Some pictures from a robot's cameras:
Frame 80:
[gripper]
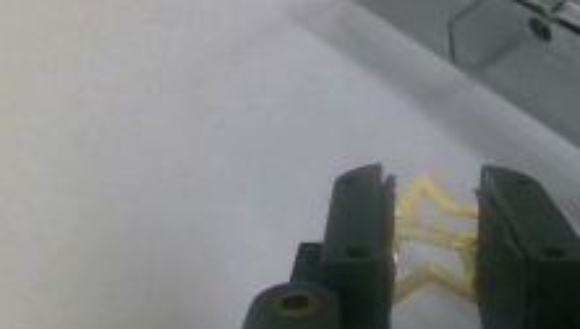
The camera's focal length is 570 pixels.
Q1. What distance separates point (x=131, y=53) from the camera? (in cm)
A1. 21.6 cm.

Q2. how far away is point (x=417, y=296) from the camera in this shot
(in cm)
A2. 11.6 cm.

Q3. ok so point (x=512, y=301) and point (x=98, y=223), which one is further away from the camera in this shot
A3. Point (x=98, y=223).

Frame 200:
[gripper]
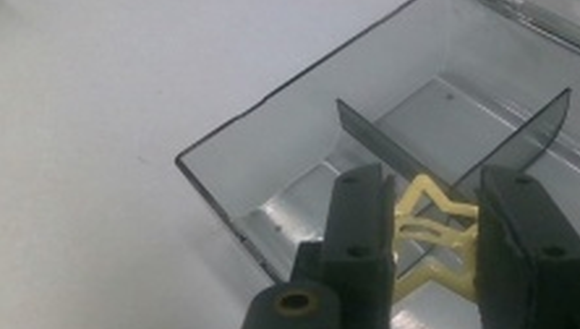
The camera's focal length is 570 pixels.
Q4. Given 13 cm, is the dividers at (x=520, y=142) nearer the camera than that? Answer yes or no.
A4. No.

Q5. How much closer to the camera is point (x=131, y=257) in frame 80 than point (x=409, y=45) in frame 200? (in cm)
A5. 5.7 cm.

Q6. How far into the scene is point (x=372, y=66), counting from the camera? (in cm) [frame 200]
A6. 21.2 cm.

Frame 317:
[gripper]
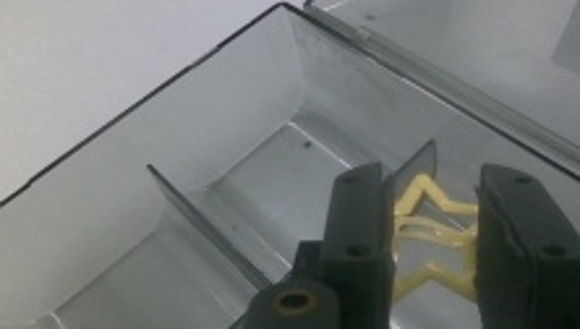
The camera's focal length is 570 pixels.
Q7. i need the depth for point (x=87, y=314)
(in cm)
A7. 17.8 cm.

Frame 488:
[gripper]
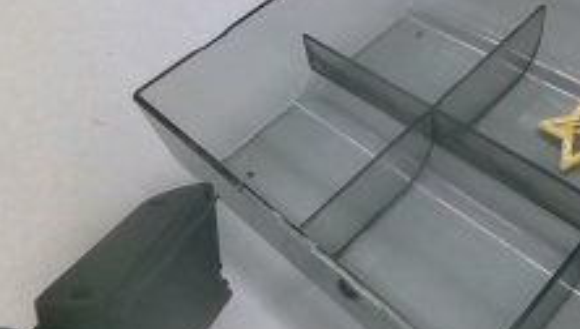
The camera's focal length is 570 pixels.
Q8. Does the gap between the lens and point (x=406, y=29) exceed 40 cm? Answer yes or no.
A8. No.

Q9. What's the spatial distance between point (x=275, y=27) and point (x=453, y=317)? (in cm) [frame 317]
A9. 10.0 cm.

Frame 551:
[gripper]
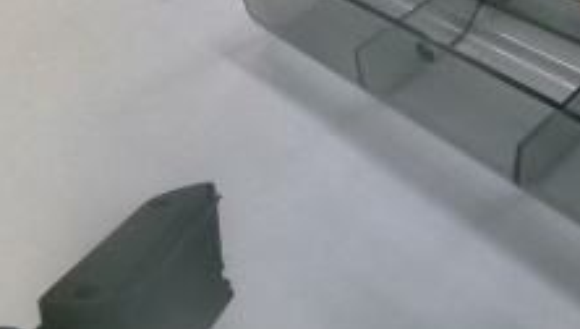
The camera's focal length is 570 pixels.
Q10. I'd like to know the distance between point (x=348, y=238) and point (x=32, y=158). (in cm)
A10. 11.6 cm.

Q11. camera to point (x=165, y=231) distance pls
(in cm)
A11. 8.1 cm.

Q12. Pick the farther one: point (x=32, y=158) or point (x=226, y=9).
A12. Point (x=226, y=9).

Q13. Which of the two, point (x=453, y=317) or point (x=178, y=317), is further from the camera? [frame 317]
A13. Point (x=178, y=317).

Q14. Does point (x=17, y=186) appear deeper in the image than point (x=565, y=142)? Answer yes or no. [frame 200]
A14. Yes.

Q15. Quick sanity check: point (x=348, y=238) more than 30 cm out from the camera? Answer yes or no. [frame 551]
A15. No.

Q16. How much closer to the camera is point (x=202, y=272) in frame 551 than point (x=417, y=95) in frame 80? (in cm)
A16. 7.8 cm.

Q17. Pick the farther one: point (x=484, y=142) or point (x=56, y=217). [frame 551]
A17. Point (x=56, y=217).

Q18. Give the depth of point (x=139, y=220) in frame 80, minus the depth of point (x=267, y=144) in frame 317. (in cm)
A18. -3.1 cm.

